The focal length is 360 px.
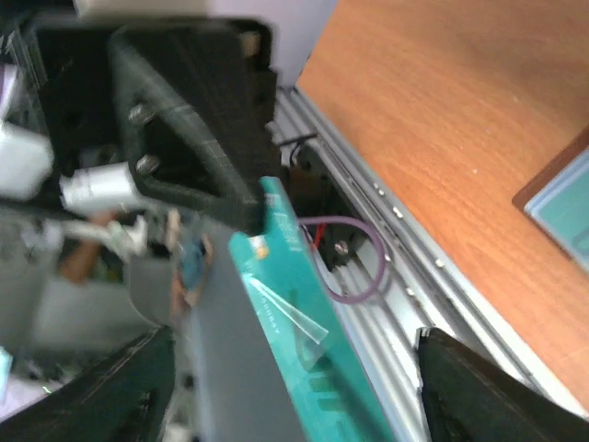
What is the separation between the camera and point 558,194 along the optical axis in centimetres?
23.1

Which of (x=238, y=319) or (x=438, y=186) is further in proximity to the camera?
(x=238, y=319)

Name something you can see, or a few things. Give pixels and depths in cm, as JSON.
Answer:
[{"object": "wallet", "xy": [561, 207], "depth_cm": 22.8}]

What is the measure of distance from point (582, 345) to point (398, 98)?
0.906 ft

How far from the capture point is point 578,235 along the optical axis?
0.217 meters

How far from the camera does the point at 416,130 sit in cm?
35.9

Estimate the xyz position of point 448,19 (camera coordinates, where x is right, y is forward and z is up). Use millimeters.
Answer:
(154, 351, 195)

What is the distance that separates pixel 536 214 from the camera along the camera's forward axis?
0.240m

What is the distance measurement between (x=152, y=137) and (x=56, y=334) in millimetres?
3459

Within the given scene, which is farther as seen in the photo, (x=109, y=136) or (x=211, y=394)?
(x=211, y=394)

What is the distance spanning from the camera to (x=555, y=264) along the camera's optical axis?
0.234 meters

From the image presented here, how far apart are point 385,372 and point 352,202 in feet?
0.599

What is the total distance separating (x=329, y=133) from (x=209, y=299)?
42.8cm

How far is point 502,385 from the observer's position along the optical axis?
0.063 m

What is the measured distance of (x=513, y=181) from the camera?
267 mm

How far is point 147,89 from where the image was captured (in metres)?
0.114

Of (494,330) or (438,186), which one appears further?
(438,186)

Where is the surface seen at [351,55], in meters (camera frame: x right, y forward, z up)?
(0.079, 0.482, 0.218)
